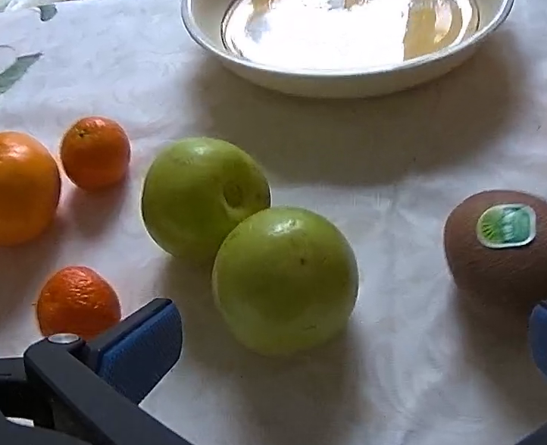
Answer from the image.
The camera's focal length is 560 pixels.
**Question:** depth of the spot at pixel (110, 175)
A rough figure will do. Tell me briefly.
**Answer:** Roughly 268mm.

**Question:** depth of the spot at pixel (215, 251)
A rough figure will do. Tell me briefly.
**Answer:** Roughly 218mm.

**Question:** depth of the spot at pixel (106, 155)
A rough figure will do. Tell me briefly.
**Answer:** Roughly 263mm.

**Question:** depth of the spot at pixel (286, 116)
A rough figure will do. Tell me briefly.
**Answer:** Roughly 288mm.

